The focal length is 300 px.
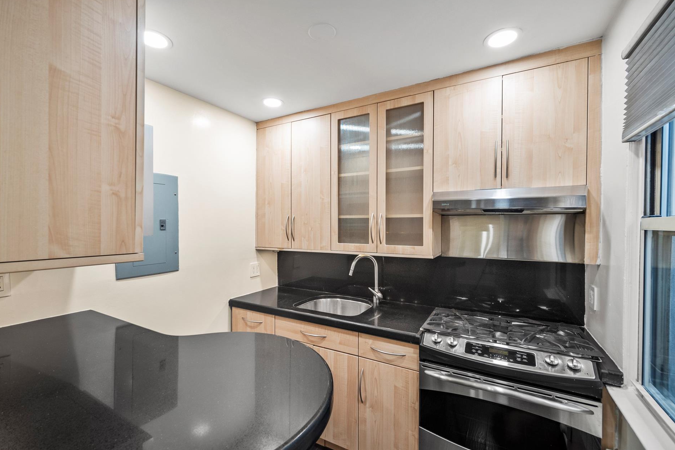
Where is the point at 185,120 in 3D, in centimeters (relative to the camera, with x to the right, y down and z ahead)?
(-101, -69, 196)

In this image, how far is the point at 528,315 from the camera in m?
1.84

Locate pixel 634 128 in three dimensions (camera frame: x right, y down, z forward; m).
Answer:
(0.99, -0.32, 1.02)

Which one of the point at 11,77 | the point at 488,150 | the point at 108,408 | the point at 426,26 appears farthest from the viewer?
the point at 488,150

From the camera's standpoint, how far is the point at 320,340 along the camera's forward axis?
1902mm

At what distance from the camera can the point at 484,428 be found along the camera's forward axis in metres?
1.42

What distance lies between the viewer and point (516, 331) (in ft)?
5.30

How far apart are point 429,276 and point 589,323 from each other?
2.84 feet

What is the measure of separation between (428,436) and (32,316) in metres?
1.94

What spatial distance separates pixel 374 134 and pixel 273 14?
989mm

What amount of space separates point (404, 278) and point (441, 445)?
0.99 metres

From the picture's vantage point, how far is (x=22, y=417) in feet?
2.21

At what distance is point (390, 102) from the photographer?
1.96 m

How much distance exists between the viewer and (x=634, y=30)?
3.49ft

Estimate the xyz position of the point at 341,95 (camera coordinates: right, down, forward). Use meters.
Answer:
(0.02, -0.88, 2.02)

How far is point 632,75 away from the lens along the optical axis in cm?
103

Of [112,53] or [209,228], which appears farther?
[209,228]

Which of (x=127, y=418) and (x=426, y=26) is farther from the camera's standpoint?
(x=426, y=26)

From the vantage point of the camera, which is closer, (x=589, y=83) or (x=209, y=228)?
(x=589, y=83)

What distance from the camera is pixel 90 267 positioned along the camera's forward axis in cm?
151

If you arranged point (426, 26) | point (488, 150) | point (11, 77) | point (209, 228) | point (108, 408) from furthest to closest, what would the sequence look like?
point (209, 228)
point (488, 150)
point (426, 26)
point (108, 408)
point (11, 77)

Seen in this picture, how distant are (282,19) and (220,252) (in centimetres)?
158

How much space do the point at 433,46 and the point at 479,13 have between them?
26 centimetres
